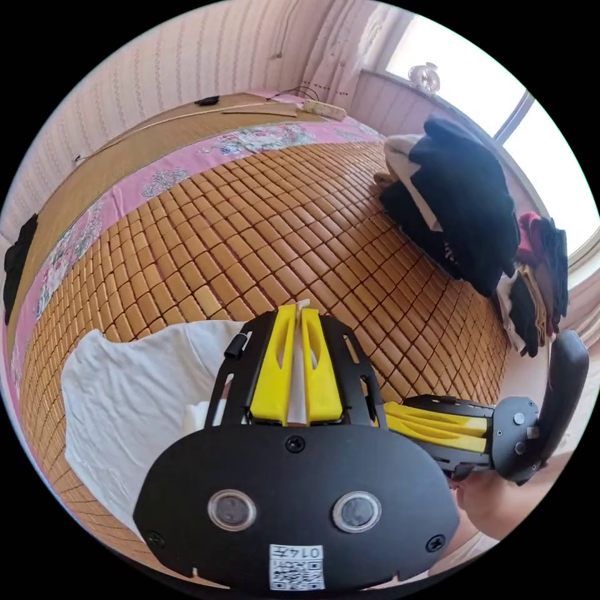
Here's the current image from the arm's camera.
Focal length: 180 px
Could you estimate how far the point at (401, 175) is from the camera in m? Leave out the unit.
0.26
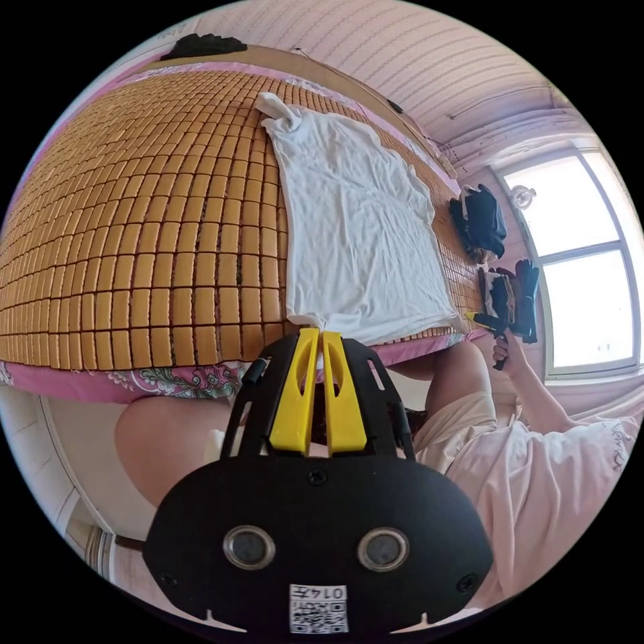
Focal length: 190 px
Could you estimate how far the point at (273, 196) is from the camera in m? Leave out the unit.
0.23
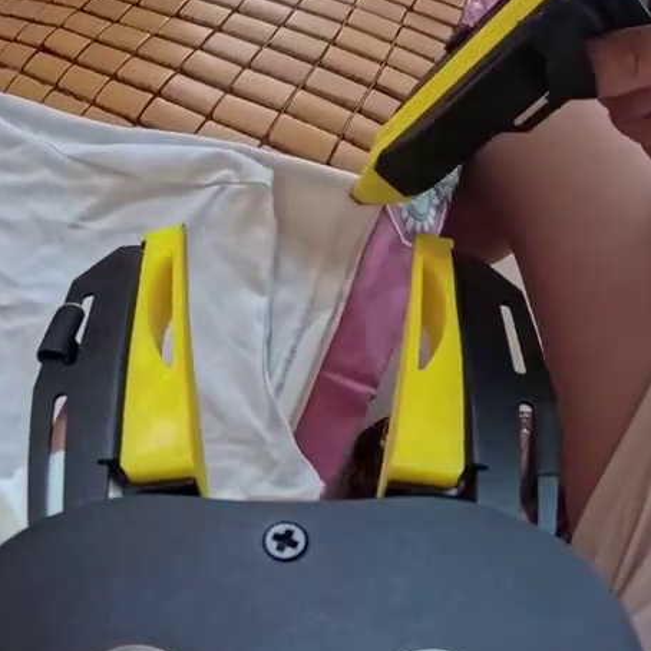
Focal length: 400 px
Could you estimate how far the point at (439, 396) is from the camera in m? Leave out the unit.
0.08
